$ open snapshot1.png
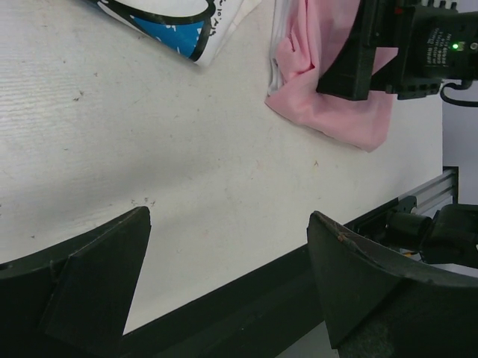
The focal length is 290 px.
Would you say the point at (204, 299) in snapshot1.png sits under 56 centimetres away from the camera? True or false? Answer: True
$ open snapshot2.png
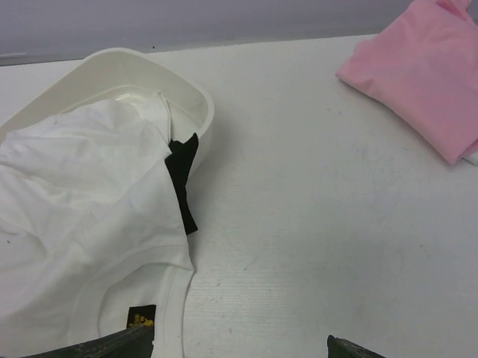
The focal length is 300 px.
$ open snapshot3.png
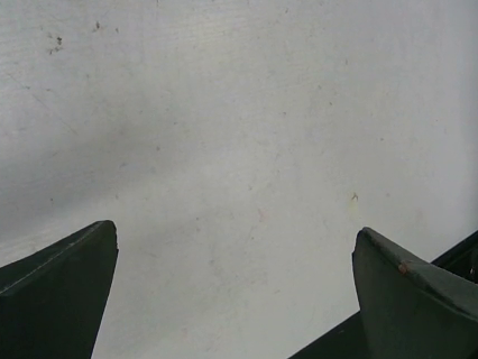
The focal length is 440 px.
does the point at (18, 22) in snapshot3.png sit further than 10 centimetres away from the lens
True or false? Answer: True
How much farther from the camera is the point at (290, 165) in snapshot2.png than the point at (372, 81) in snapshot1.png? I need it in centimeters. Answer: 6.0 centimetres
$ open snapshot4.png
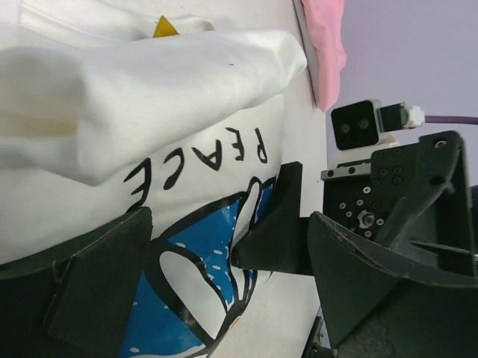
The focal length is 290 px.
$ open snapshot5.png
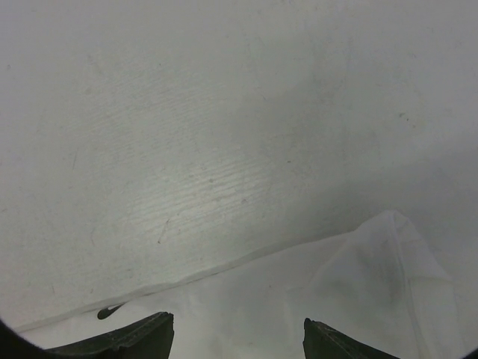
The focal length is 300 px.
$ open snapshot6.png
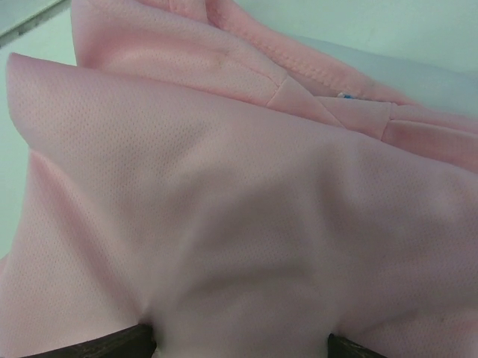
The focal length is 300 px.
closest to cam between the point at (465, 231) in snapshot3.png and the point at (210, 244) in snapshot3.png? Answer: The point at (210, 244) in snapshot3.png
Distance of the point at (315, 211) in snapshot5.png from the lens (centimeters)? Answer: 19.9 centimetres
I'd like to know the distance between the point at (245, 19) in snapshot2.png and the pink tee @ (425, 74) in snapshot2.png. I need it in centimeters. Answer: 28.8 centimetres
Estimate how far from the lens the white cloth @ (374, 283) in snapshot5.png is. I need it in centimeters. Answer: 19.4 centimetres
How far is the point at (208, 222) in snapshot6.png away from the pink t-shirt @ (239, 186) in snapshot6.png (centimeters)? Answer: 1.7 centimetres
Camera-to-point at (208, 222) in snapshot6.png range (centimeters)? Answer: 10.5 centimetres
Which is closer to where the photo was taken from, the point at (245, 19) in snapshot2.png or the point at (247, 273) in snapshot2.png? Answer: The point at (247, 273) in snapshot2.png
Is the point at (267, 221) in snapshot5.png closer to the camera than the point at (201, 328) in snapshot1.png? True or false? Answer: True
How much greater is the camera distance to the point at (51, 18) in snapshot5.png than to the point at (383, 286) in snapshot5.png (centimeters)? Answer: 3.7 centimetres
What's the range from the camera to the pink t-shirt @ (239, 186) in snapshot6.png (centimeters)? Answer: 10.2 centimetres
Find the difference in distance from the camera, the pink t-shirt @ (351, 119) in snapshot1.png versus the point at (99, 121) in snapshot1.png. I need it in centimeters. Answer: 13.9 centimetres
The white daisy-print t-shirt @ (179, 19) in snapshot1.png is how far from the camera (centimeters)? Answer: 24.2 centimetres
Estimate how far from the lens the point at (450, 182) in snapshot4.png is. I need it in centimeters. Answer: 18.6 centimetres
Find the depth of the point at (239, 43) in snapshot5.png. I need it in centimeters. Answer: 20.8 centimetres
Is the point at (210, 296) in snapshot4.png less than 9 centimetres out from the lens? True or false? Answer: False
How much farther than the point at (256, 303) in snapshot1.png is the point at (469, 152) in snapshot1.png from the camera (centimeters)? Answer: 29.5 centimetres
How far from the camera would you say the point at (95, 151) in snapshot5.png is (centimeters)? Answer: 22.3 centimetres
